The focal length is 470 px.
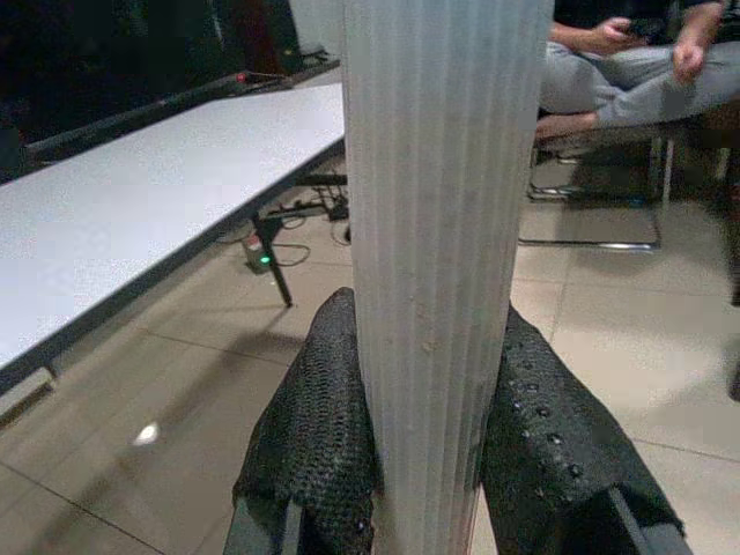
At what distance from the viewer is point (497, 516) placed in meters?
0.073

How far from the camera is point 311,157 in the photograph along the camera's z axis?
689 mm

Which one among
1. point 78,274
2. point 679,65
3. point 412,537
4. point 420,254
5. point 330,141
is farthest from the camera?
point 679,65

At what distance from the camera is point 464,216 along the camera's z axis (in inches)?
2.14

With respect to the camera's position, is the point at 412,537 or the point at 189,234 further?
the point at 189,234

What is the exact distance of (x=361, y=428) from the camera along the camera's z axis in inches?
2.55

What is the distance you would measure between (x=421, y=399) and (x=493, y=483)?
23 millimetres

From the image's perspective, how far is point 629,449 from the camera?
6.2cm

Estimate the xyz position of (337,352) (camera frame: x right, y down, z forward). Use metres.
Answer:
(-0.006, 0.012, 0.071)

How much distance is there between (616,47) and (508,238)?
1.239 m

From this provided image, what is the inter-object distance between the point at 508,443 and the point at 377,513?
27mm

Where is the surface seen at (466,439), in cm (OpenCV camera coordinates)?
(1.3, 2.4, 6.7)

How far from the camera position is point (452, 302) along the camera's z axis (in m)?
0.058

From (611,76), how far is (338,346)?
4.701ft

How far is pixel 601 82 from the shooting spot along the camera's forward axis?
1227 mm

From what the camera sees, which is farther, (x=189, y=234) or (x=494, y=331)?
(x=189, y=234)

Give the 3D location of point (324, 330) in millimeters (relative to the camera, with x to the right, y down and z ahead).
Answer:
(-8, 9, 76)

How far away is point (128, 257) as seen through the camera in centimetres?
53.0

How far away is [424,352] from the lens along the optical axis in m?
0.060

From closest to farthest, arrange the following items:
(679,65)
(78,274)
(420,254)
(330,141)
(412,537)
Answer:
(420,254)
(412,537)
(78,274)
(330,141)
(679,65)

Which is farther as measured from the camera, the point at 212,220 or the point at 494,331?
the point at 212,220

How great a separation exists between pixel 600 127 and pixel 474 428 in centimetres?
138.9
